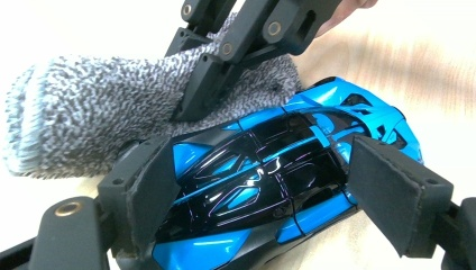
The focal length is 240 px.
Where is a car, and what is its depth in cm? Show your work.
Position in the image: (262, 165)
Edge pixels: (252, 113), (302, 241)
Size in pixels = √((302 − 252)² + (241 − 113)²) = 137 px
Real size ≈ 6.2 cm
Distance from the camera = focal length × real size / size in pixels = 240 × 6.2 / 137 = 10.9 cm
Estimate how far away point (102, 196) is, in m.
0.06
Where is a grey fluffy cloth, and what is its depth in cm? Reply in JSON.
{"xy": [88, 104], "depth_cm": 8.9}
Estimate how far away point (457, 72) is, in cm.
17.6
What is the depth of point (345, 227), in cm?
12.0
